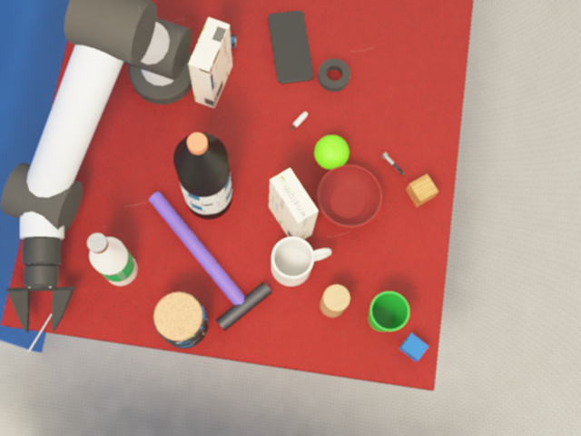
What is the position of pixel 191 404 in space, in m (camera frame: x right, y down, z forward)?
(-0.251, 0.472, 2.069)

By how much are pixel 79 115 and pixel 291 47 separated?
508mm

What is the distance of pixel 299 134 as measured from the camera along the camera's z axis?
1578 mm

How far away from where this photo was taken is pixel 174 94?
1553 mm

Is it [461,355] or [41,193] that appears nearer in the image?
[41,193]

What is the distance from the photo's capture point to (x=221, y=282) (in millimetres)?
1478

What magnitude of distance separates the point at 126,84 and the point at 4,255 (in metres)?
0.448

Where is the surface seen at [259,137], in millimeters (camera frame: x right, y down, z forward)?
(-60, -154, 1574)

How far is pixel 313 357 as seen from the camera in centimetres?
147.6

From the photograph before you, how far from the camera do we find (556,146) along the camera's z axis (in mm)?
2276

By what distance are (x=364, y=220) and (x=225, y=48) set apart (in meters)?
0.403

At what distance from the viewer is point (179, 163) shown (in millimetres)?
1295

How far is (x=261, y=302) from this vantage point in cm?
149.6

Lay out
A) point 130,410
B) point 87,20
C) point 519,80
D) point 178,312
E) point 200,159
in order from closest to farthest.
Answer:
point 87,20 < point 200,159 < point 178,312 < point 130,410 < point 519,80

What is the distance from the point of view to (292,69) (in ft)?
5.256

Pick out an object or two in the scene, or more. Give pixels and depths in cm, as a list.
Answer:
- bowl [349, 195]: 154.8 cm
- block [413, 347]: 145.7 cm

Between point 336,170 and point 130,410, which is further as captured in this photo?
point 130,410

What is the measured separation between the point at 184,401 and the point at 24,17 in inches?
39.71
